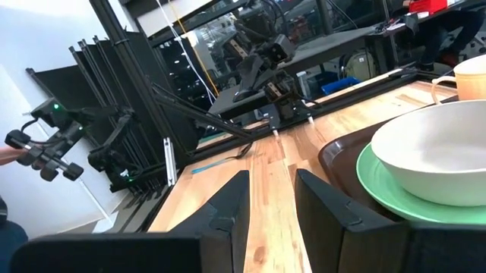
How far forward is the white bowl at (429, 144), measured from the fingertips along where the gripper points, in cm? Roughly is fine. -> 23 centimetres
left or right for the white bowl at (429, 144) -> right
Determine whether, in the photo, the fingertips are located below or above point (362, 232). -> above
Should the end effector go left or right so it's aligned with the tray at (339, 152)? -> right
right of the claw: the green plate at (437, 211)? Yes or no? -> yes
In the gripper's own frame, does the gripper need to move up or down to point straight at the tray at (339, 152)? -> down
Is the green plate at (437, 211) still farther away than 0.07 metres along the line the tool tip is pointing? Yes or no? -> yes
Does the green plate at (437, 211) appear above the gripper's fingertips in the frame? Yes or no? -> no
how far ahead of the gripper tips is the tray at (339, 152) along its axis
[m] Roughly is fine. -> 0.35 metres
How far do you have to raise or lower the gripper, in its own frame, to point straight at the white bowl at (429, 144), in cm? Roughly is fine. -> 8 centimetres down
